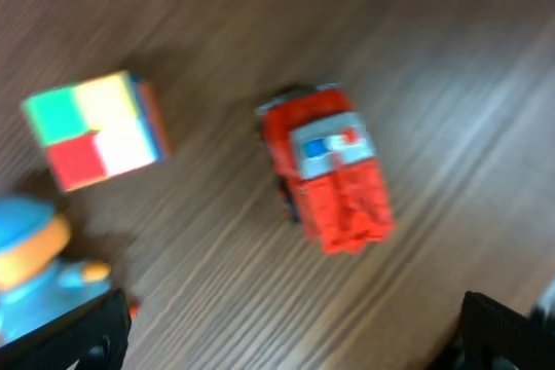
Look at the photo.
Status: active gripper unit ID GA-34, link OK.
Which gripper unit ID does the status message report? The status message reports gripper unit ID GA-34.
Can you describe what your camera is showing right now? I'm looking down at a brown wood-grain surface with a few toys on it: a red vehicle near the middle, a small block with coloured squares at the upper left, and a blue and orange figure at the left edge. Dark gripper fingers show at the two lower corners. The picture is somewhat blurry.
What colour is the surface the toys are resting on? Brown
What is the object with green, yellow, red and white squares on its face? A small puzzle cube
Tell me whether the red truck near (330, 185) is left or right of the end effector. right
